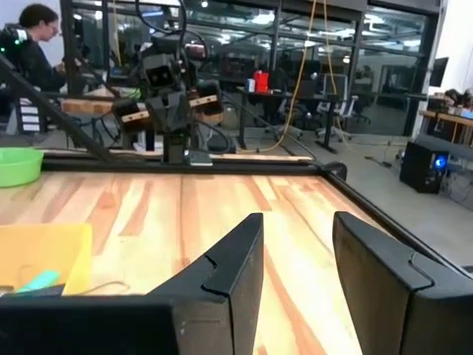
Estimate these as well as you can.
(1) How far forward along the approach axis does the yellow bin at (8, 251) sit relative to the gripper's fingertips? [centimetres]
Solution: Approx. 18.1 centimetres.
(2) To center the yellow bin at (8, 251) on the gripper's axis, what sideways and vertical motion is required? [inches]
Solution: The gripper should go 11.2 inches to the left and 5.2 inches down.
